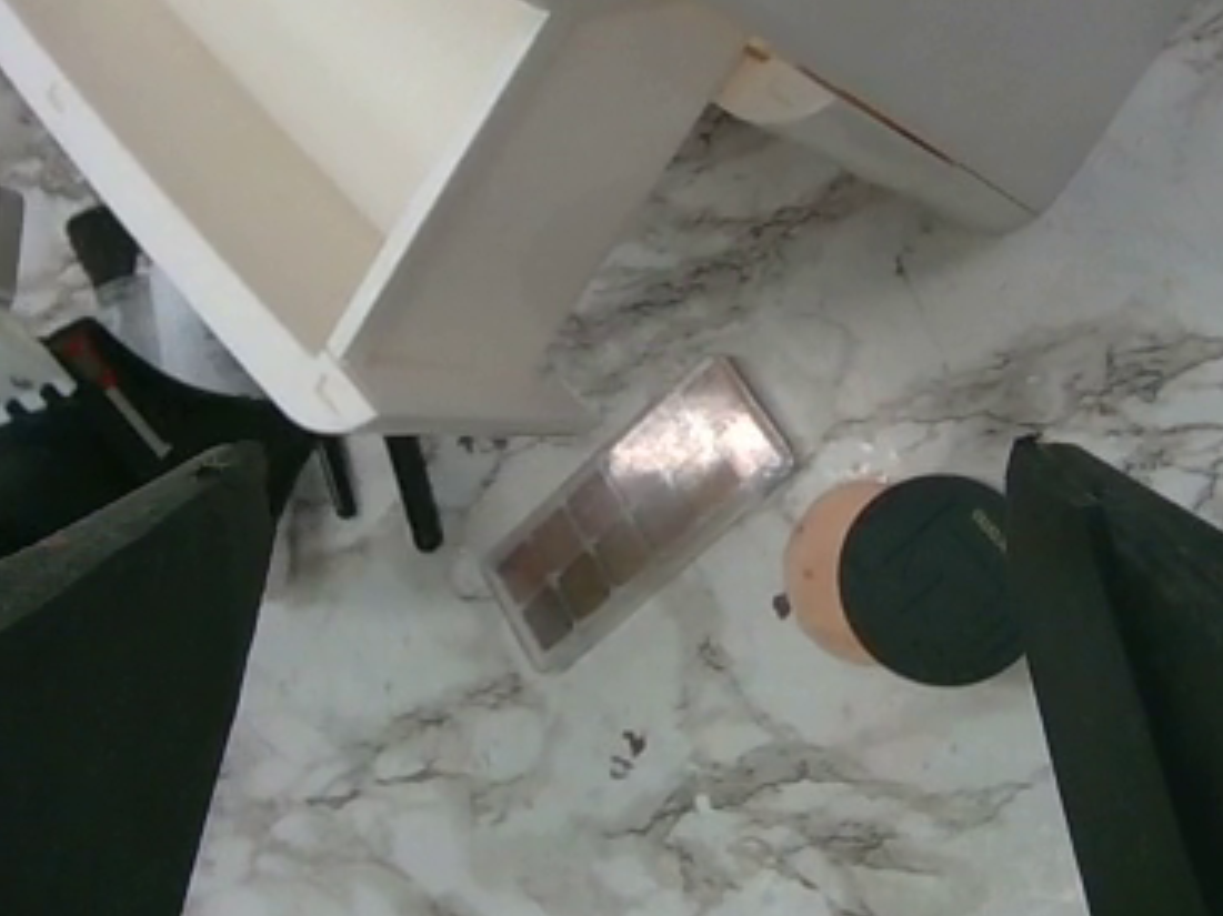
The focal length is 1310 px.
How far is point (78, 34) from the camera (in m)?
0.347
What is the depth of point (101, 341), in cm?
42.2
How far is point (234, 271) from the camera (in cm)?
27.8
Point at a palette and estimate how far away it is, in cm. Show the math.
Pixel: (701, 454)
Edges: (589, 465), (680, 567)
Apparent size = sqrt((680 - 589)^2 + (567 - 465)^2) = 137 px
Physical size: about 5.2 cm
Depth = focal length * physical size / apparent size = 1310 * 5.2 / 137 = 49.7 cm
